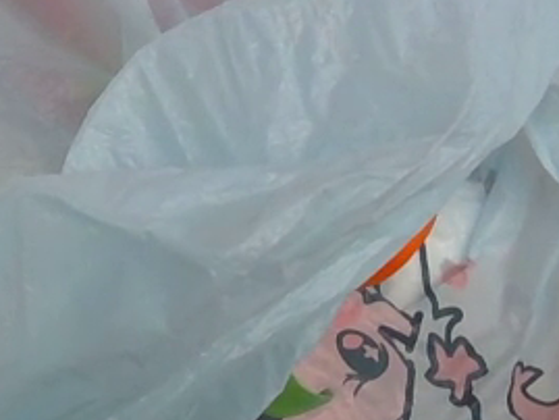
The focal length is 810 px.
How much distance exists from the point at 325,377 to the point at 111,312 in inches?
7.90

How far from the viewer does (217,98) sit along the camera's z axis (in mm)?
144

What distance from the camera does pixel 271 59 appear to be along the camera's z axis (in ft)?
0.488

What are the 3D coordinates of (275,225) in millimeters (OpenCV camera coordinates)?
(-1, 3, 131)

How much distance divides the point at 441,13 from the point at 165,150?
0.193 feet

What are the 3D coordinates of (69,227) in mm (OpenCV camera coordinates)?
(-32, 3, 121)

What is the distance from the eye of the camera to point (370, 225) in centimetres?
13.9

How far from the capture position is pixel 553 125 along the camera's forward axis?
0.350 m

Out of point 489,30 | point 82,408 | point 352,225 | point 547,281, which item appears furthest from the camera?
point 547,281

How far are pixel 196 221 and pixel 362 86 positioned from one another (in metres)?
0.044

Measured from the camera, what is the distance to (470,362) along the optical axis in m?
0.345

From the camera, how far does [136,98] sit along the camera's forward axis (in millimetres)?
141

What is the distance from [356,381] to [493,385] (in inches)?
2.55

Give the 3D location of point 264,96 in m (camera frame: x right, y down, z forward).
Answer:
(-0.003, -0.019, 0.146)

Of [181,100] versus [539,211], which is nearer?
[181,100]

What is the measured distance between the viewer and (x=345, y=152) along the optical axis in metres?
0.146

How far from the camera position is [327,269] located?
5.26 inches

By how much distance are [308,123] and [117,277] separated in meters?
0.046

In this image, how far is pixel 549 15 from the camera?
0.169 metres

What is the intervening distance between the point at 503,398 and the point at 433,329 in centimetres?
4.1

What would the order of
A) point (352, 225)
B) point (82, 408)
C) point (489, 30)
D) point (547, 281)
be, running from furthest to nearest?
1. point (547, 281)
2. point (489, 30)
3. point (352, 225)
4. point (82, 408)

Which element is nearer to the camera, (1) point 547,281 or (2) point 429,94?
(2) point 429,94

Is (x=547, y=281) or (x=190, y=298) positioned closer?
(x=190, y=298)
